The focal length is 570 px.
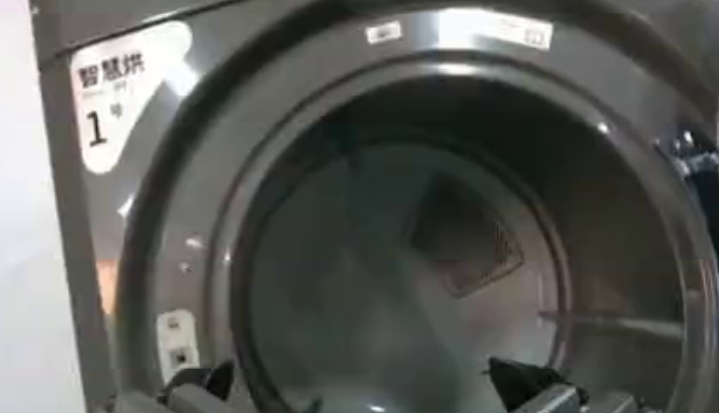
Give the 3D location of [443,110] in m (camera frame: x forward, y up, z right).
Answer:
(0.203, 0.034, 0.030)

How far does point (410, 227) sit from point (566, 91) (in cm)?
7.7

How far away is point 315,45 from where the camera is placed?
19.2 centimetres

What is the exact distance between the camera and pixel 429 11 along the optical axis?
0.192 m

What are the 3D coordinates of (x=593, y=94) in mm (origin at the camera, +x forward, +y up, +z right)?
(189, 37, 77)

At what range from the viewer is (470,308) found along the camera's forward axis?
0.736 feet

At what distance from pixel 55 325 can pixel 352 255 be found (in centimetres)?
14.9

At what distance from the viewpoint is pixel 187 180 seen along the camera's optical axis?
0.185m

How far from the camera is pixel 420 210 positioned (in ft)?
0.743

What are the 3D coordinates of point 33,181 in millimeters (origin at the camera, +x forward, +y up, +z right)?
(271, 12, -162)

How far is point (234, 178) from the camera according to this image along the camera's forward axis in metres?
0.185

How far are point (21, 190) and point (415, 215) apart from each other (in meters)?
0.195

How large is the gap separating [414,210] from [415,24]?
0.072 meters

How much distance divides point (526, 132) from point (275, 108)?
0.089 m

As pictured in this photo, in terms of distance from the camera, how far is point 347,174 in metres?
0.221

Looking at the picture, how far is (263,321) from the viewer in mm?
215

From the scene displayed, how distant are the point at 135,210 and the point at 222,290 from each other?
0.039 meters

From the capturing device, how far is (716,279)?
17.8 cm
